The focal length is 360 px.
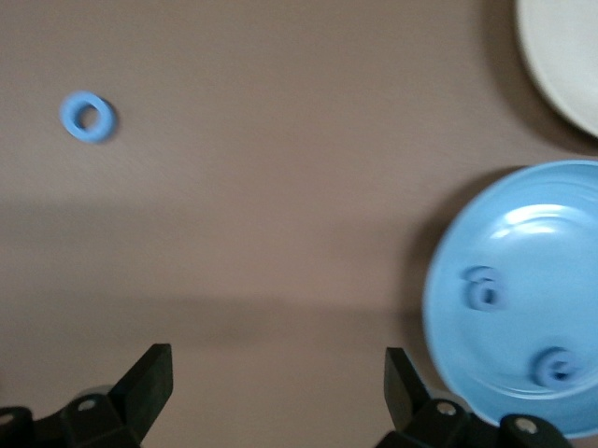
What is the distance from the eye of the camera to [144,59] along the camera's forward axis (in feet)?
0.831

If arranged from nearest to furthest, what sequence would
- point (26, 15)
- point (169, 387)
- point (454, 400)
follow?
point (454, 400) → point (169, 387) → point (26, 15)

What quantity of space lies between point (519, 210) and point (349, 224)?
127mm

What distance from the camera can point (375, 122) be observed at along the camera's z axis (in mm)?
263

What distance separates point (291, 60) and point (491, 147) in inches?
6.31

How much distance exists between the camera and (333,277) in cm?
27.1

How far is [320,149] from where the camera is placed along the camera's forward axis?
263 millimetres

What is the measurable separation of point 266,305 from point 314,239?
0.061 metres

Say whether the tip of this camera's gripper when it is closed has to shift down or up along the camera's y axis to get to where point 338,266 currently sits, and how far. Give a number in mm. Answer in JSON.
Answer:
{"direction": "up", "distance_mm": 34}

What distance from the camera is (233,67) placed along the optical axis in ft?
0.840

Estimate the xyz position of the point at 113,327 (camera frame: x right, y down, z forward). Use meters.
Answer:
(-0.140, 0.074, 0.267)

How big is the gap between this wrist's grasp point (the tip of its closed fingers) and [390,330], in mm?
137

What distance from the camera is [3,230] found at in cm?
25.9

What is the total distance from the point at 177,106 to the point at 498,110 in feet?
0.766

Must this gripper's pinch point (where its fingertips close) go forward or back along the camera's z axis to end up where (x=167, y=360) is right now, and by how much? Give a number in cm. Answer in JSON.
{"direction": "back", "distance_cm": 1.9}

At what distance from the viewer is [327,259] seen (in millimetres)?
269

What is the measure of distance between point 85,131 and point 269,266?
162mm

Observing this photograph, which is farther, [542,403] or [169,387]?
[542,403]

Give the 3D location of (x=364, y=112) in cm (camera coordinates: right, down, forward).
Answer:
(4.6, -8.4, 26.2)

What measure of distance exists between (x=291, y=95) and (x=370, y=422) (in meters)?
0.255

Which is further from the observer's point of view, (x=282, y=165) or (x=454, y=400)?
(x=282, y=165)

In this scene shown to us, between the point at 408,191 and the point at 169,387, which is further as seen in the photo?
the point at 408,191

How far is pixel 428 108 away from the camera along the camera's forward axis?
0.864ft

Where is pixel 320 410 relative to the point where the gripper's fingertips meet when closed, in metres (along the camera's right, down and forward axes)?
(0.024, 0.079, 0.114)

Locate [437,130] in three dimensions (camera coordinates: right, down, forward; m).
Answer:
(0.100, -0.072, 0.265)

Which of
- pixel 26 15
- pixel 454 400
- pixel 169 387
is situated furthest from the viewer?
pixel 26 15

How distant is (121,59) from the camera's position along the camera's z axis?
25.3 cm
